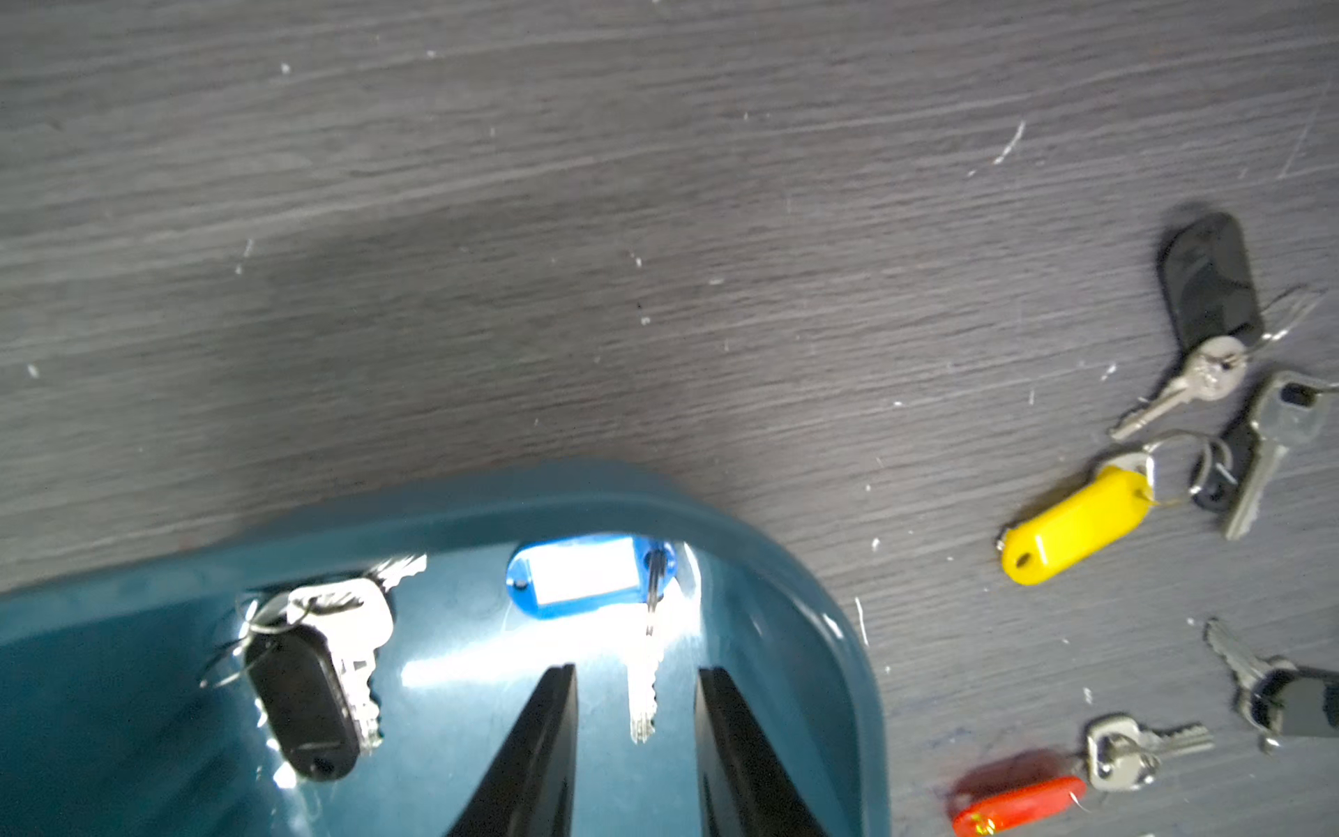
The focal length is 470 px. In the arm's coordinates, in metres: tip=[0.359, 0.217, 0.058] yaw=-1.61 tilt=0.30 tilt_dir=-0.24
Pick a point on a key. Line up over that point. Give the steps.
Key: at (1206, 379)
Where the gripper would land: (645, 583)
Offset right in the image ≈ 0.167 m
Offset up in the image ≈ 0.056 m
Image right, in the arm's axes = (cos(yaw), sin(yaw)) = (cos(-1.61), sin(-1.61)) = (-0.039, -0.999)
Image up, in the arm's axes = (-sin(yaw), cos(yaw)) = (0.999, -0.039)
Move = offset right * image right + offset up * image up = 0.167 * (-0.039, -0.999) + 0.056 * (0.999, -0.039) = (0.049, -0.169) m
Goal = tip + move = (0.359, 0.217) + (0.049, -0.169) = (0.408, 0.048) m
Length of the move = sqrt(0.049^2 + (-0.169)^2) = 0.176 m
Lined up before moving (within 0.02 m)? 0.176 >= 0.02, so no
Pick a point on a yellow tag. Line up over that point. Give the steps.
Yellow tag: at (1095, 515)
Where the gripper would land: (645, 583)
Offset right in the image ≈ 0.133 m
Offset up in the image ≈ 0.018 m
Image right, in the arm's axes = (cos(yaw), sin(yaw)) = (cos(-1.61), sin(-1.61)) = (-0.039, -0.999)
Image up, in the arm's axes = (-sin(yaw), cos(yaw)) = (0.999, -0.039)
Move = offset right * image right + offset up * image up = 0.133 * (-0.039, -0.999) + 0.018 * (0.999, -0.039) = (0.013, -0.134) m
Goal = tip + move = (0.359, 0.217) + (0.013, -0.134) = (0.372, 0.083) m
Length of the move = sqrt(0.013^2 + (-0.134)^2) = 0.135 m
Lined up before moving (within 0.02 m)? 0.135 >= 0.02, so no
